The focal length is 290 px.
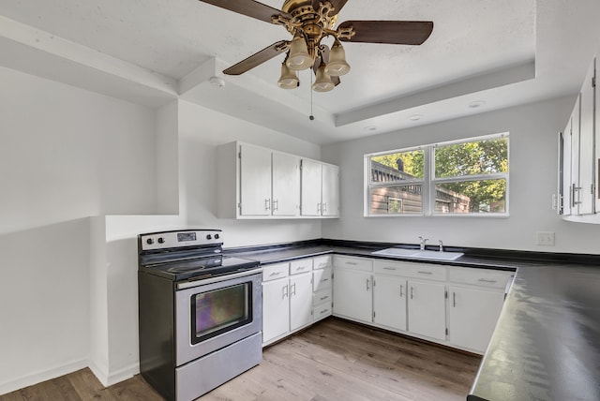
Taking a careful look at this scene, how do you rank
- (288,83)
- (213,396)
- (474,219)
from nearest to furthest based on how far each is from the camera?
(288,83) < (213,396) < (474,219)

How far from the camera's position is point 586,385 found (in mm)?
653

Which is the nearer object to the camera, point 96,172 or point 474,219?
point 96,172

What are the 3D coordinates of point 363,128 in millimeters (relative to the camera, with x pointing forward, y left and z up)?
(3744, -809, 916)

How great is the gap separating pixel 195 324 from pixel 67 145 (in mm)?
1897

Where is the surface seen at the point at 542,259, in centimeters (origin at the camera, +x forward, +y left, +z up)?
(281, -232, -56)

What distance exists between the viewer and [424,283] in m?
2.98

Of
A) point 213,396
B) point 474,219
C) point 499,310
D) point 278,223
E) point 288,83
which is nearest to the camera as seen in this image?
point 288,83

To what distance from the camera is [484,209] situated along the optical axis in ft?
10.7

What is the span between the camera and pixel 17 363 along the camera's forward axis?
2234 mm

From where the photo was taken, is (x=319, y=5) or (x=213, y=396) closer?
(x=319, y=5)

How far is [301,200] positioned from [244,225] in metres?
0.78

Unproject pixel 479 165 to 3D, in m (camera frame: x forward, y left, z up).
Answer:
(3.31, -2.03, 0.40)

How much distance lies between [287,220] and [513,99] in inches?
110

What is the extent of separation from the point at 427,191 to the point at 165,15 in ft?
10.5

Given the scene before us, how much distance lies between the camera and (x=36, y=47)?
6.50 feet

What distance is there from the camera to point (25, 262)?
2299mm

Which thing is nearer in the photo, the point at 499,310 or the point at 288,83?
the point at 288,83

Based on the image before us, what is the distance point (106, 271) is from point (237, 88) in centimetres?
187

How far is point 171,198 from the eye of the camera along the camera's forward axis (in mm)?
2898

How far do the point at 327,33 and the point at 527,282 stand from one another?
1880 millimetres

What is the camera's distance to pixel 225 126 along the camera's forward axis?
10.7 ft

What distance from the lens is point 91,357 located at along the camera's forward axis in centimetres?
255
